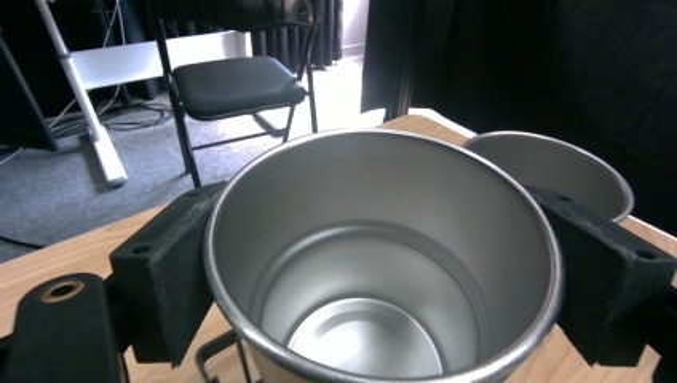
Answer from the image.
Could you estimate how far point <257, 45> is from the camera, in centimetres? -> roughly 206.3 centimetres
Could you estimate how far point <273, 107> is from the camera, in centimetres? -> roughly 106.3 centimetres
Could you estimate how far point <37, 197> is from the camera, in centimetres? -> roughly 128.7 centimetres
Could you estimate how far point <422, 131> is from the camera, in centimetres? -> roughly 55.0 centimetres
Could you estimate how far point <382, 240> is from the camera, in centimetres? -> roughly 12.1 centimetres
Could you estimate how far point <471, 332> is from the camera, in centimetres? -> roughly 9.7 centimetres
